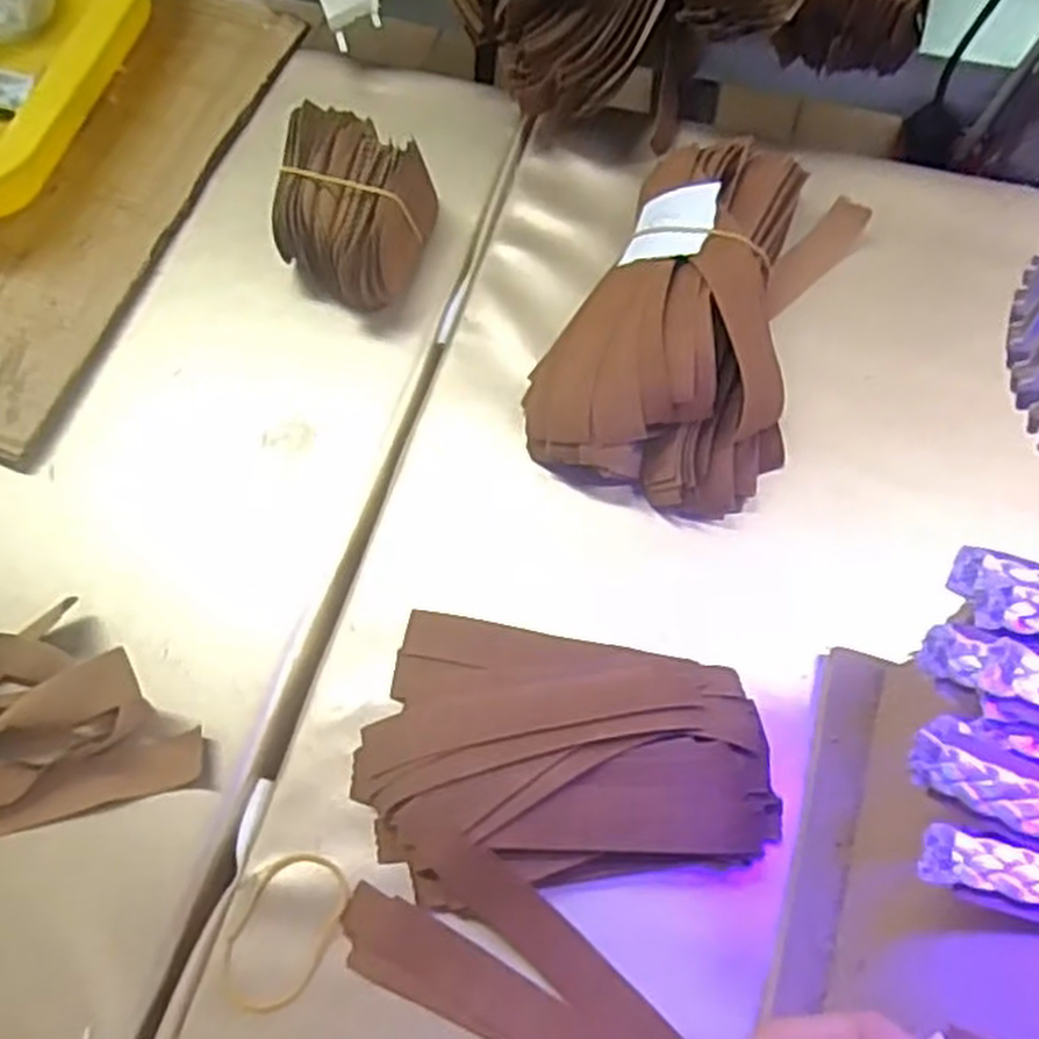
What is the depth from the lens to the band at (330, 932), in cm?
31.5
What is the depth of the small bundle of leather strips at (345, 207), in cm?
41.2
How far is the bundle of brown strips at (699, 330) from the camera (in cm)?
38.2
